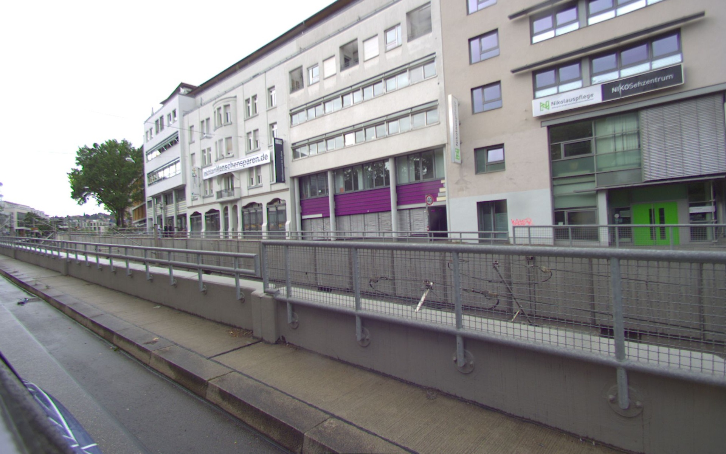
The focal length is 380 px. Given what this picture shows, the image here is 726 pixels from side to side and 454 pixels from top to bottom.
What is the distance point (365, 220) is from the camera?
30.1 meters

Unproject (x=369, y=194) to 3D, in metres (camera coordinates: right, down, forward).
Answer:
(0.99, -2.35, 29.44)

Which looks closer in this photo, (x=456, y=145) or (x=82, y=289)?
(x=82, y=289)

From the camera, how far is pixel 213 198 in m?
43.8

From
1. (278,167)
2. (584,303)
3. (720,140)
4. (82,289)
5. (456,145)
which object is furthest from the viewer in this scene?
(278,167)

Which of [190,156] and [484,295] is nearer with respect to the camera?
[484,295]

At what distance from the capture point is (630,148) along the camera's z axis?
1879 centimetres

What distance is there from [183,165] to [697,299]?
5050 cm

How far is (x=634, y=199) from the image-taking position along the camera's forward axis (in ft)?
64.5

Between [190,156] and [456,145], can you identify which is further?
[190,156]

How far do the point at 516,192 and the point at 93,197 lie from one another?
280 feet

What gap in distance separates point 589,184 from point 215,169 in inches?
1413

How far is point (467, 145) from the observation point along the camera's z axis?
23.4 metres

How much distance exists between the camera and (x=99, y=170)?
68.0 meters

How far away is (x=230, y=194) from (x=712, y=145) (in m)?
38.9

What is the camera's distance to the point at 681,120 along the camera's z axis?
17251 mm

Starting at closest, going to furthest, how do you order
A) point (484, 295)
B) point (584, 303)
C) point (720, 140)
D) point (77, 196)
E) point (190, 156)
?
point (584, 303) → point (484, 295) → point (720, 140) → point (190, 156) → point (77, 196)

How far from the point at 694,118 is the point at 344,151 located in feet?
68.3

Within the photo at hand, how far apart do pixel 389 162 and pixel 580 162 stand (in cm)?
1218

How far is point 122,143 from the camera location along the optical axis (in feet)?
237

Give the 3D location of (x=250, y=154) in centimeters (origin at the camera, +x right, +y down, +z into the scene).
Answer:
(-1098, -706, 3864)

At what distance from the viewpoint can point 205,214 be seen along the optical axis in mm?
45084

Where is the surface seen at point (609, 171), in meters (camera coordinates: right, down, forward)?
(12.87, -2.69, 19.27)
